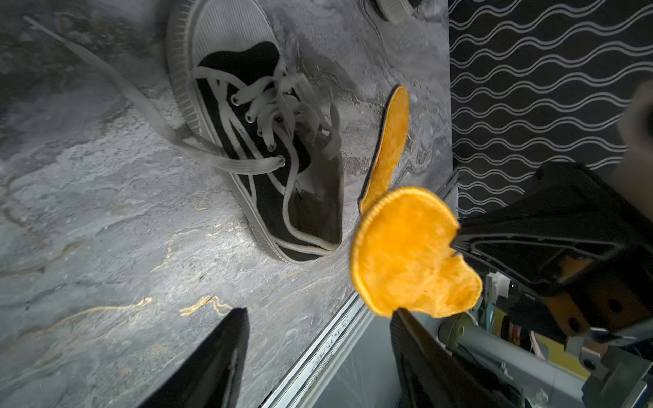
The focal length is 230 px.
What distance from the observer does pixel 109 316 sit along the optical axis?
0.566 ft

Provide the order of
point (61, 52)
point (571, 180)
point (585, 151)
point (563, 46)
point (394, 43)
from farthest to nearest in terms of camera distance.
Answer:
point (585, 151) > point (563, 46) > point (394, 43) > point (571, 180) > point (61, 52)

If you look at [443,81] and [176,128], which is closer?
[176,128]

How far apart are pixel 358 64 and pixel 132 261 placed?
0.332 m

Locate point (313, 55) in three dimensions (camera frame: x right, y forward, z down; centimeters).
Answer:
(-0.9, 26.9, -15.1)

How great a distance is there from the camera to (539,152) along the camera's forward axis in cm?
52.8

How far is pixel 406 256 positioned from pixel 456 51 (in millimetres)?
603

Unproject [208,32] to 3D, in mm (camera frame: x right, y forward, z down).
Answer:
(-92, 187, -123)

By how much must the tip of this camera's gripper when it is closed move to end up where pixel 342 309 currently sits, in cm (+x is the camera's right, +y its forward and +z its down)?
(3.4, 27.1, 12.5)

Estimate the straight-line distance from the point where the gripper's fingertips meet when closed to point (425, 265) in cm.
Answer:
11.6

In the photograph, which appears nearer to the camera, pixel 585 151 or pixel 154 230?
pixel 154 230

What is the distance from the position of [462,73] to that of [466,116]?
0.100m

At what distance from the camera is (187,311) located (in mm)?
210

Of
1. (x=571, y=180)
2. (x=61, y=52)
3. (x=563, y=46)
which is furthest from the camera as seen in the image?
(x=563, y=46)

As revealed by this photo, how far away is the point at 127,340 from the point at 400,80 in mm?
470

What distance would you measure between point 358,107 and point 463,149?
45.1 cm

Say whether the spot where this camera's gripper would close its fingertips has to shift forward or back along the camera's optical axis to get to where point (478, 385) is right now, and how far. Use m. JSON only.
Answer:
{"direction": "back", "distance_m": 0.036}

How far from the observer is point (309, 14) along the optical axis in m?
0.259

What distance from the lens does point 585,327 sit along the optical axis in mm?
157

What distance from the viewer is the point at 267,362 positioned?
281 mm

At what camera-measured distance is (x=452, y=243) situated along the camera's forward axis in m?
0.177

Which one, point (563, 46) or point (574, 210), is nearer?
point (574, 210)

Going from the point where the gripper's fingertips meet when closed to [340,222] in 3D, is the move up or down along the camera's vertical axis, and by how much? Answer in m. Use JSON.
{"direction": "up", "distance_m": 0.022}

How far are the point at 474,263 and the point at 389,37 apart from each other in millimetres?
337

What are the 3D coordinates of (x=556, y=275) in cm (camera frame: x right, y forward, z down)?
(16.7, 16.2, 5.5)

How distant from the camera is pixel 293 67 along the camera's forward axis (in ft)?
0.832

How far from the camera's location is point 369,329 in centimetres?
42.7
